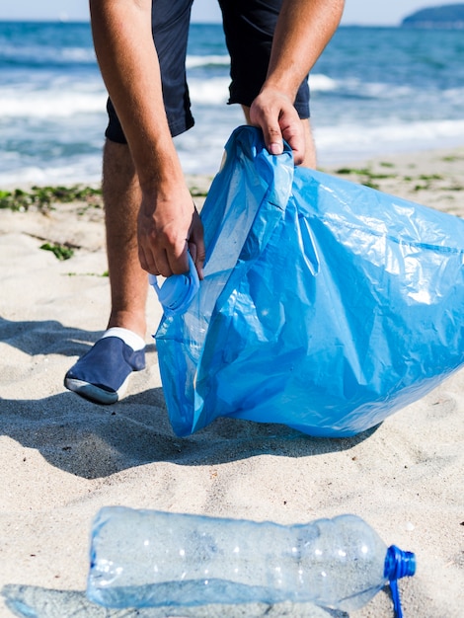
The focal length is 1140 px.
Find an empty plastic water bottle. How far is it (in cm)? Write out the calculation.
Pixel: (238, 560)
Endpoints: (93, 557), (413, 566)
Size in the image = sqrt((413 - 93)**2 + (566 - 557)**2) = 320 px
Physical size ~ 31.0 cm
Distance from the camera = focal length * physical size / size in the image = 1140 * 31.0 / 320 = 110.4 cm
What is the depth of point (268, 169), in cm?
122.9
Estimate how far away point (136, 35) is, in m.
1.291
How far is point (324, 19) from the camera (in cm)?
137.0
